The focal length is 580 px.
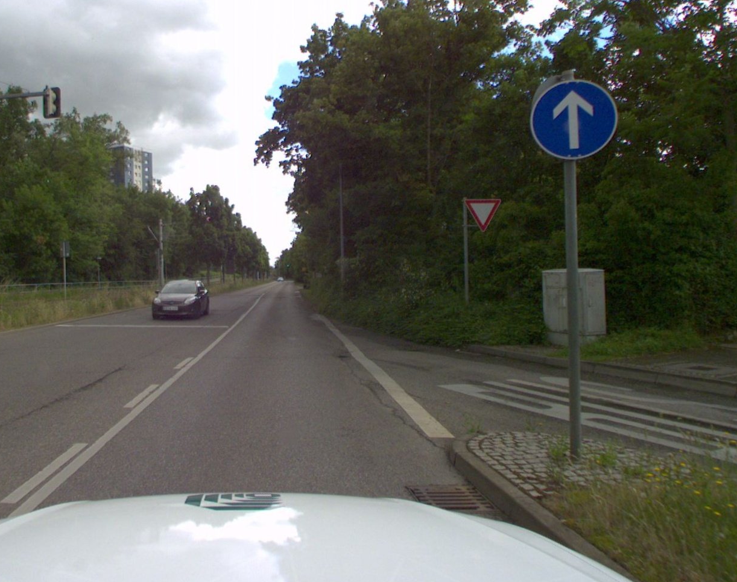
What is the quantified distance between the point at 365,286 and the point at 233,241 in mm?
51358

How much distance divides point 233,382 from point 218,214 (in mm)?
49981

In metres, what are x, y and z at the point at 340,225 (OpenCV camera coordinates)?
(-1.10, -2.64, 24.27)

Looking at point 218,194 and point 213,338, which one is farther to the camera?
point 218,194

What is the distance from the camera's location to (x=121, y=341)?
44.1 feet

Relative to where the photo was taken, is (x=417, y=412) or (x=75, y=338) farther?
(x=75, y=338)

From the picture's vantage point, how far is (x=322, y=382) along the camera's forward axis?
28.7 feet

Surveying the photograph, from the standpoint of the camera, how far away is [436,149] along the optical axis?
20.8 meters

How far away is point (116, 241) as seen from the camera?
68789 mm

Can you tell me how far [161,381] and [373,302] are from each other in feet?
35.8

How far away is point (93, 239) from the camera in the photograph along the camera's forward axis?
5480 cm

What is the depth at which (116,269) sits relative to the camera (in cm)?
6910

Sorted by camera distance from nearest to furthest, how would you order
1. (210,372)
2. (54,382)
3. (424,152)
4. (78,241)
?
(54,382) → (210,372) → (424,152) → (78,241)

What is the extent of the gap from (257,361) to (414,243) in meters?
10.7

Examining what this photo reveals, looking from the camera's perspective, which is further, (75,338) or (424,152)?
(424,152)

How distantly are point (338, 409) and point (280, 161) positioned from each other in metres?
21.1

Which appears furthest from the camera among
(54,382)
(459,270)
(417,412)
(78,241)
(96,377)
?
(78,241)

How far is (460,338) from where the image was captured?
13206 mm

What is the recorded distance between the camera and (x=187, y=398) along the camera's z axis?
23.8 ft

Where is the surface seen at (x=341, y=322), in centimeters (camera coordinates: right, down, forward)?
(-91, 107, 2060)

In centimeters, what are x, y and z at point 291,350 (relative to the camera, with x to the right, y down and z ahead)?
(-161, 127, 1247)

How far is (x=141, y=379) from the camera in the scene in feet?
27.4

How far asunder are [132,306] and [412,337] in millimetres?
18546
